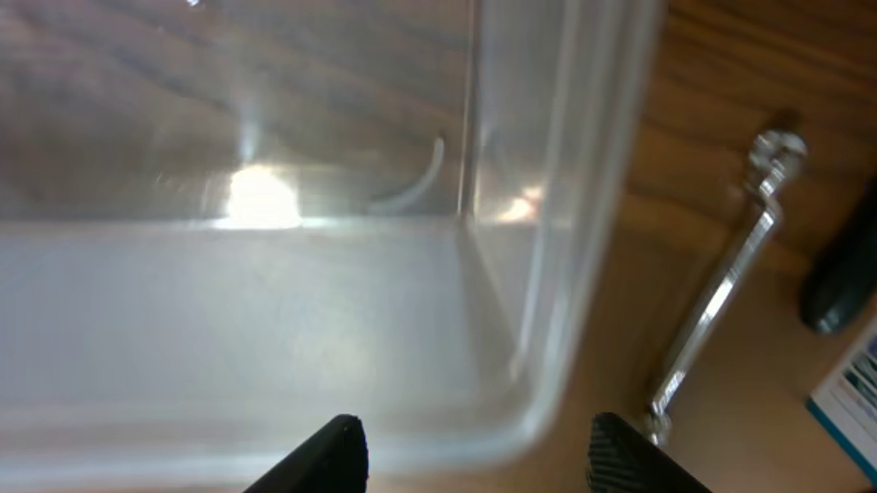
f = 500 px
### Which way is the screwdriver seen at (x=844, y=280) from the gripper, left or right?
right

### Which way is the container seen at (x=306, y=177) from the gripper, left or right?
left

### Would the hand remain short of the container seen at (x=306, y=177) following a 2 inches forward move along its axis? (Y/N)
Y

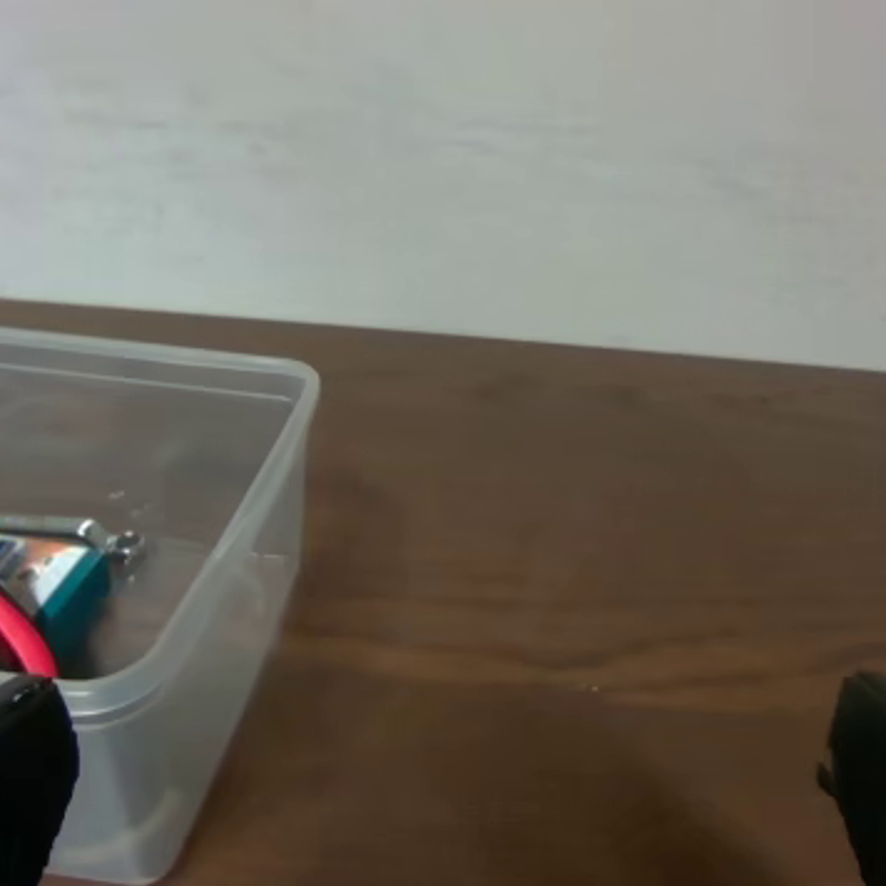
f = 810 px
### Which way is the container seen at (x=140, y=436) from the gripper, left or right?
left

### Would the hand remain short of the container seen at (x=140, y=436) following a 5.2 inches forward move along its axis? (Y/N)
Y

